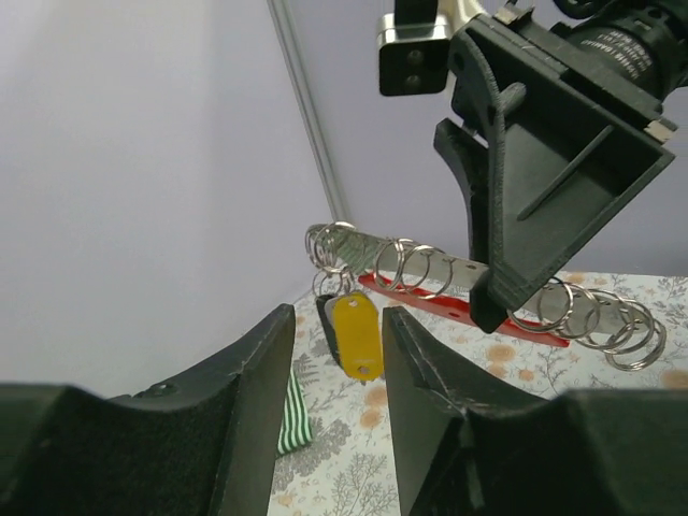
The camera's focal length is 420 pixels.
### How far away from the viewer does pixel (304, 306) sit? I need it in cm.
about 89.0 cm

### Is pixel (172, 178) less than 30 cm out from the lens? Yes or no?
no

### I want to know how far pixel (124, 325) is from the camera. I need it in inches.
about 26.2 in

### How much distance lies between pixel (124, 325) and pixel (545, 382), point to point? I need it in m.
about 0.624 m

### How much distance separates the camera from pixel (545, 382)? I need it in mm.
about 519 mm

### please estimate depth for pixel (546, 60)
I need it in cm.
about 17.0 cm

